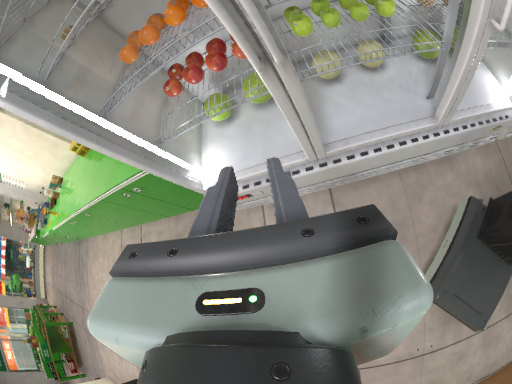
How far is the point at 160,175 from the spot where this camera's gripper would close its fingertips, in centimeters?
70.1

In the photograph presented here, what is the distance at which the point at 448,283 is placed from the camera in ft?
1.858

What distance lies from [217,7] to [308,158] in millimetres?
660

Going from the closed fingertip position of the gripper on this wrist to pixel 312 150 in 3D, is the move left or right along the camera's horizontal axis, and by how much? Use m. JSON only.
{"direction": "right", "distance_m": 0.213}

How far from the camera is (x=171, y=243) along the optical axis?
0.255 feet

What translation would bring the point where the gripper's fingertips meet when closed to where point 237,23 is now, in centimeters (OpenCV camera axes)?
(-2.8, -27.0, 8.4)

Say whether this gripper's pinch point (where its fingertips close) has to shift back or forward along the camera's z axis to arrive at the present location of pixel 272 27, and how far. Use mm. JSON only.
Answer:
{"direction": "forward", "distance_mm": 99}

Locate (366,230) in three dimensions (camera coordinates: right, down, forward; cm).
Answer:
(3.7, 1.3, 6.2)

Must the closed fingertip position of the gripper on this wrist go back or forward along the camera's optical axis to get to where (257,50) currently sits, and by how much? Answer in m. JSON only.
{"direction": "forward", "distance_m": 0.146}

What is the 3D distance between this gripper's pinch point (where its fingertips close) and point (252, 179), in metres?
0.761

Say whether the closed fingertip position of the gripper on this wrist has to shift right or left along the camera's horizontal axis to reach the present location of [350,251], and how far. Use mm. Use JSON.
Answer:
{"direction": "right", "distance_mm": 32}

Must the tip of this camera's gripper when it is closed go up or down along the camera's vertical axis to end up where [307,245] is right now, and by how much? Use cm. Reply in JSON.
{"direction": "down", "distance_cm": 3.3}

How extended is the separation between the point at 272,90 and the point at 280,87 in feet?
0.066

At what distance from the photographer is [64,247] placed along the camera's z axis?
323.4 cm

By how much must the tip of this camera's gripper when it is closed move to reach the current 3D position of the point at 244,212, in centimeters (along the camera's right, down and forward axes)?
(-7.5, 15.6, 122.4)

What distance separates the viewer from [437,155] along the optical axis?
0.755 meters

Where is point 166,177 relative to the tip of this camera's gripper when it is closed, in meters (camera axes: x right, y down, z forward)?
(-0.364, -0.044, 0.612)

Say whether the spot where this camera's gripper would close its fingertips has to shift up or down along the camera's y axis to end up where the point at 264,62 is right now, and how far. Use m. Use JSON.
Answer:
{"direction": "up", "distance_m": 0.244}

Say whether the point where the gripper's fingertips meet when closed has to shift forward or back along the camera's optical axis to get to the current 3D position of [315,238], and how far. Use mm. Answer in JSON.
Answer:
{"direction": "back", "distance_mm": 120}
